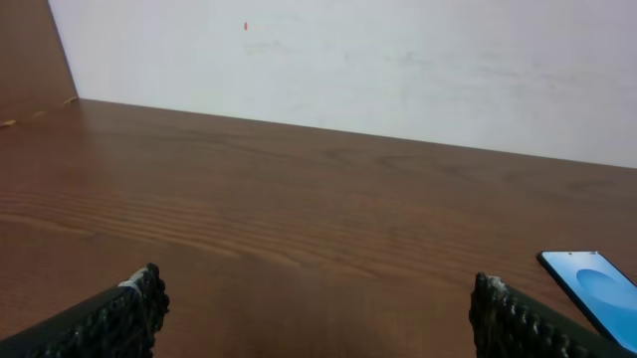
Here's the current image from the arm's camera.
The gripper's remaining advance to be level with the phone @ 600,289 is 168 millimetres.
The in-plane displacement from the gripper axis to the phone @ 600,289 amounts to 279 millimetres to the right and 168 millimetres down.
